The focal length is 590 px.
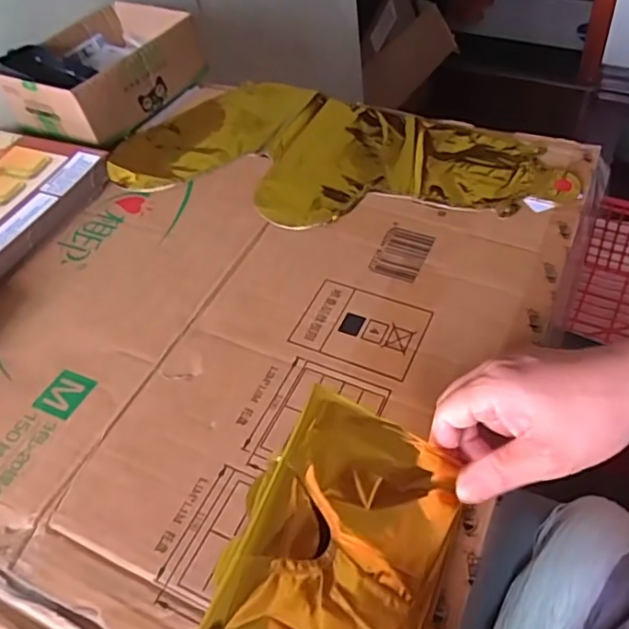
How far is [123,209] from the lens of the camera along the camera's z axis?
56.8cm

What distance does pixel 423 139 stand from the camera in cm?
57.7

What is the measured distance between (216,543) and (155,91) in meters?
0.506

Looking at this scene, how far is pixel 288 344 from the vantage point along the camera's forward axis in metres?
0.434

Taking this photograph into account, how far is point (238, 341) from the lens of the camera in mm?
441

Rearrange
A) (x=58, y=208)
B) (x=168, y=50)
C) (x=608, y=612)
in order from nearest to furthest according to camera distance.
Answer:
(x=608, y=612)
(x=58, y=208)
(x=168, y=50)

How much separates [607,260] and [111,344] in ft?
2.653

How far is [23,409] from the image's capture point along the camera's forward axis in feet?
1.407

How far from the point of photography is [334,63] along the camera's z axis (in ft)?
5.244

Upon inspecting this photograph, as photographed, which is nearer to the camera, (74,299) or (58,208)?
(74,299)

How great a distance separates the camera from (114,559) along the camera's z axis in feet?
1.158

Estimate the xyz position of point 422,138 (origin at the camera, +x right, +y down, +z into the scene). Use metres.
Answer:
(0.109, -0.177, 0.578)

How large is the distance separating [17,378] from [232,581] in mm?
263

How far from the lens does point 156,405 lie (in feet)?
1.359

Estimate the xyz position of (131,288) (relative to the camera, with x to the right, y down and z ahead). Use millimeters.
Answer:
(-149, -22, 493)

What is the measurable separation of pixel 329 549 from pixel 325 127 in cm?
41.8

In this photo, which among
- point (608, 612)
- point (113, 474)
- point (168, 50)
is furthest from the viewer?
point (168, 50)

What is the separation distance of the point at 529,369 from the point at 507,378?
0.013m

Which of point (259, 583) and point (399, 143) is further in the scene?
point (399, 143)

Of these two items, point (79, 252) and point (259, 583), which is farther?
point (79, 252)

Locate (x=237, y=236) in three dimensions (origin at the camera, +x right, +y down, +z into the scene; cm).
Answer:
(-6.6, -6.8, 51.3)

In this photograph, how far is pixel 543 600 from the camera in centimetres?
47.3

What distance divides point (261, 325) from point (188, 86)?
1.294ft
